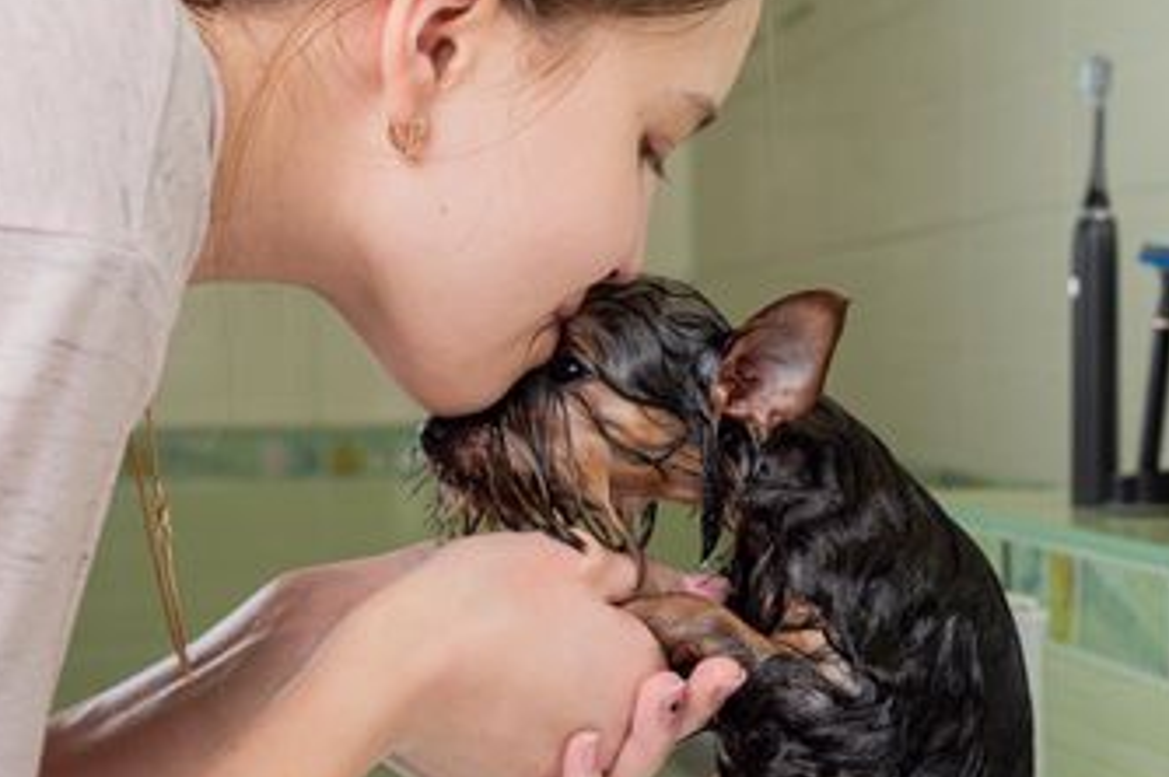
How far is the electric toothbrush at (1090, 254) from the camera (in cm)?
141.0
